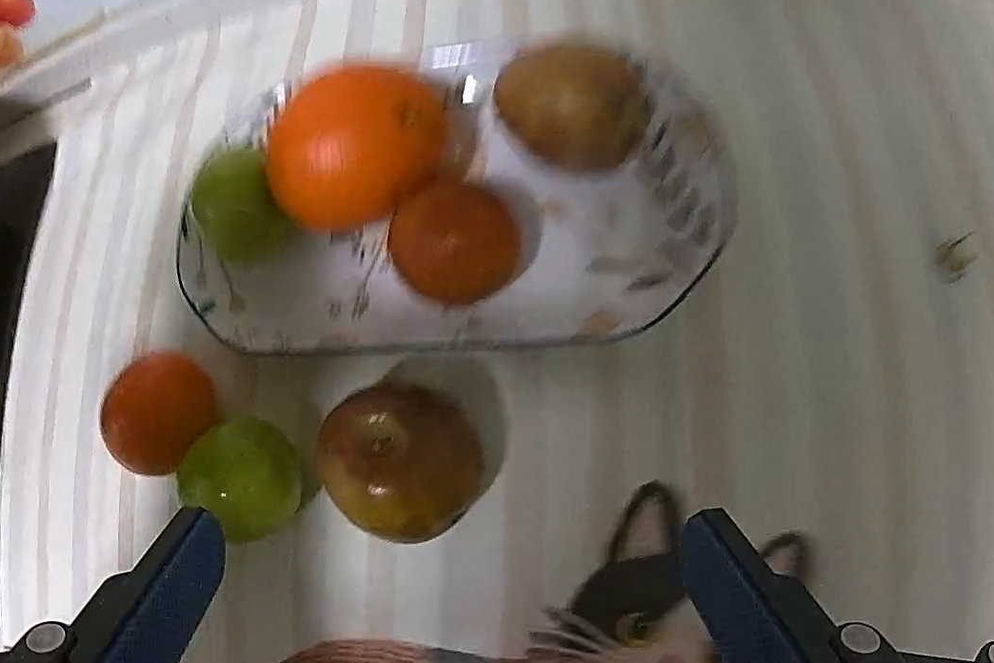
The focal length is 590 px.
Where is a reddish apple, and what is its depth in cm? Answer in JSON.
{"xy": [399, 461], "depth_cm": 21.1}
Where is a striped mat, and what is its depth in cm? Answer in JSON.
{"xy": [883, 321], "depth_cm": 22.5}
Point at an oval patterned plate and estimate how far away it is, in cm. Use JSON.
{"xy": [692, 264], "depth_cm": 23.1}
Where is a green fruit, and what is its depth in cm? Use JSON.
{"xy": [240, 478], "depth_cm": 23.3}
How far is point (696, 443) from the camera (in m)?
0.24
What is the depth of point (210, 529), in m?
0.10
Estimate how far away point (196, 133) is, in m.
0.35
